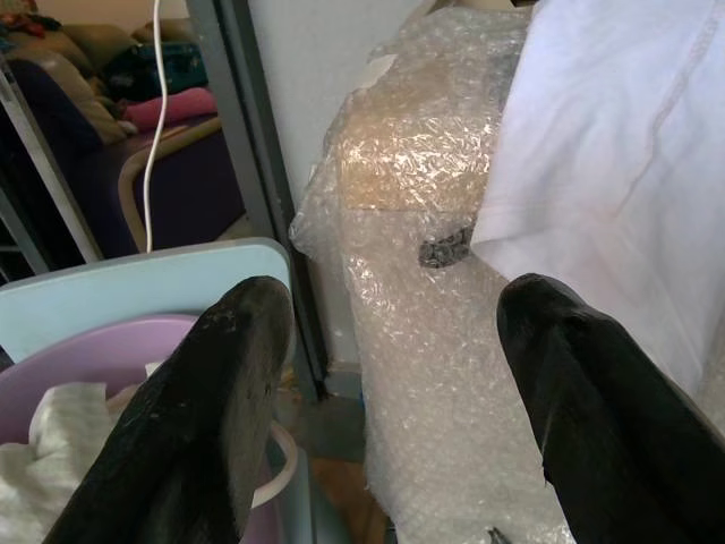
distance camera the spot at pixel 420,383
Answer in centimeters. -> Maybe 31.0 centimeters.
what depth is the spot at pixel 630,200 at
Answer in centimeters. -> Depth: 21.3 centimeters.
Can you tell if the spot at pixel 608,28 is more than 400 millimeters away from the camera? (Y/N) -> N
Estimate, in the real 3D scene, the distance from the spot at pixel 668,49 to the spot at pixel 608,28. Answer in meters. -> approx 0.027 meters
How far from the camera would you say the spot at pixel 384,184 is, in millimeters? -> Looks like 268 millimeters.
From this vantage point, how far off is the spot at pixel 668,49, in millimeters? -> The camera is 201 millimeters from the spot at pixel 668,49.
